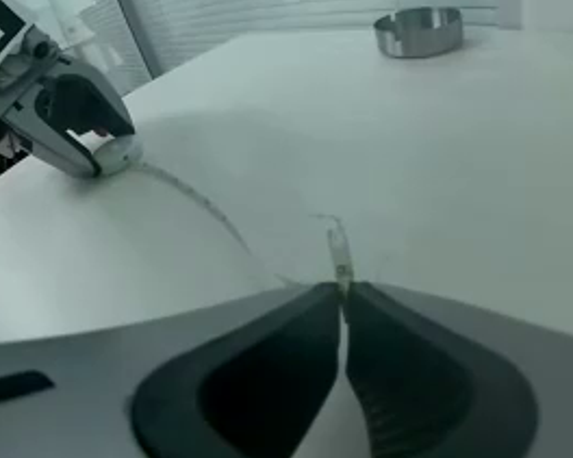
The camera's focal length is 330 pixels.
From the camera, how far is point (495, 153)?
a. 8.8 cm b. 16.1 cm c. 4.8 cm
b.
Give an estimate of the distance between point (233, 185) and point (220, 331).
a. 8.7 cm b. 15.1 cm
b.
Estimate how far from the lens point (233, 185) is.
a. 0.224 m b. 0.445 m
a.
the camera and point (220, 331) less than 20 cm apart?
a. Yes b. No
a.
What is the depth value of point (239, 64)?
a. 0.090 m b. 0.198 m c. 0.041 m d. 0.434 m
d.
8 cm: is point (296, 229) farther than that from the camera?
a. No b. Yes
b.
